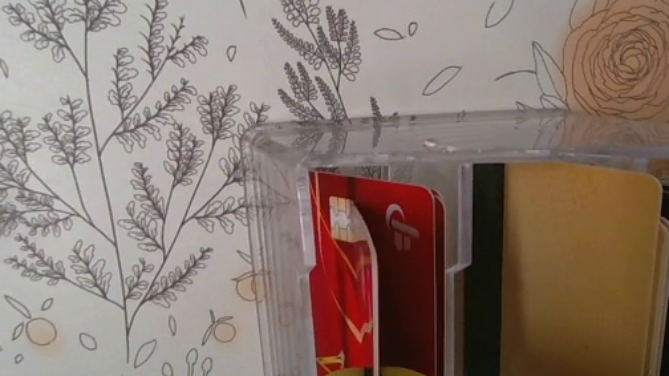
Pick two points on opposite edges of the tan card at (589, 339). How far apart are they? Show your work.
True span ≈ 3.5 cm
Edges: (502, 337), (662, 342)
Apparent span = √((662 − 502)² + (342 − 337)²) = 160 px
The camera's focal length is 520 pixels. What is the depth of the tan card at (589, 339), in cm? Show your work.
Distance = focal length × true span / apparent span = 520 × 3.5 / 160 = 11.4 cm
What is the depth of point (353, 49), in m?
0.144
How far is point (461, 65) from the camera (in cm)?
14.8
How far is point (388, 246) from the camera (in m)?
0.113
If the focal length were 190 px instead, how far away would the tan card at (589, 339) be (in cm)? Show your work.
Distance = focal length × true span / apparent span = 190 × 3.5 / 160 = 4.2 cm
